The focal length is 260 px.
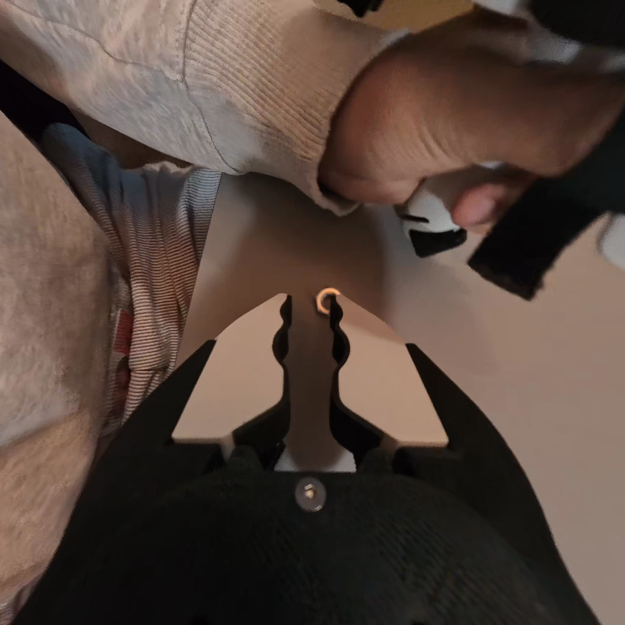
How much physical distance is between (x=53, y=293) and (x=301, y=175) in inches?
5.69

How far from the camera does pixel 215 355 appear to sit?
89 mm

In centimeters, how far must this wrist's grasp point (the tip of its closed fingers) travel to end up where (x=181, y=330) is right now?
16.3

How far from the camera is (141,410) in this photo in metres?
0.070

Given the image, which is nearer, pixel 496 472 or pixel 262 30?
pixel 496 472

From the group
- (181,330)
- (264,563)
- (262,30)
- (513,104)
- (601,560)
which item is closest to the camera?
(264,563)

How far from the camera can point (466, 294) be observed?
0.168 meters

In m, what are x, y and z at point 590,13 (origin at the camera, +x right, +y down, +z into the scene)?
(0.049, -0.053, 0.046)

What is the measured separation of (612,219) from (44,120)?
0.396 meters

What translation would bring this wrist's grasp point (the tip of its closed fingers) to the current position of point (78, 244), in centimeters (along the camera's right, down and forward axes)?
(-14.0, -3.4, 1.2)

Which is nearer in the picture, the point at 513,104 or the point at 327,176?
the point at 513,104

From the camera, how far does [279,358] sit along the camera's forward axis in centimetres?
10.5

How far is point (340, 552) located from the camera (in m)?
0.043

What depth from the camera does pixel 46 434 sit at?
14.2cm

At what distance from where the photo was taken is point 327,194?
0.137 m

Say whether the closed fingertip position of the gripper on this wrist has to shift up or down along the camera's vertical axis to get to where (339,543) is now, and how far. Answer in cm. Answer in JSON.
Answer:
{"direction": "down", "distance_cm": 4.6}

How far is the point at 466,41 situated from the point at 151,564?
13.8 cm

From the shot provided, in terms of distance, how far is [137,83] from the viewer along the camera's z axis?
0.384ft

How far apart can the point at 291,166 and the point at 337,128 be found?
2.5 centimetres

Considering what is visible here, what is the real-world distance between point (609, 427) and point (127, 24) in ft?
1.049

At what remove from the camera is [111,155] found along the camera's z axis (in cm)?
26.9

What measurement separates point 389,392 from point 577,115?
7.9 cm

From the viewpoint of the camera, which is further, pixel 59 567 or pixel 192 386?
pixel 192 386

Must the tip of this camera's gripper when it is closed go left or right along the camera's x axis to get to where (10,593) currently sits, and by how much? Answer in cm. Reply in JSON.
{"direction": "left", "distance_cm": 15.3}

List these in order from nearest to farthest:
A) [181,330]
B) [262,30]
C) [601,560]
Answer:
[262,30] < [601,560] < [181,330]

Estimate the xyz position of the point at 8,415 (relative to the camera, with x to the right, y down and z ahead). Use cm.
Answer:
(-13.4, 4.5, 11.6)

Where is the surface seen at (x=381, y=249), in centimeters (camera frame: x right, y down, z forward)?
(4.5, -4.1, 17.1)
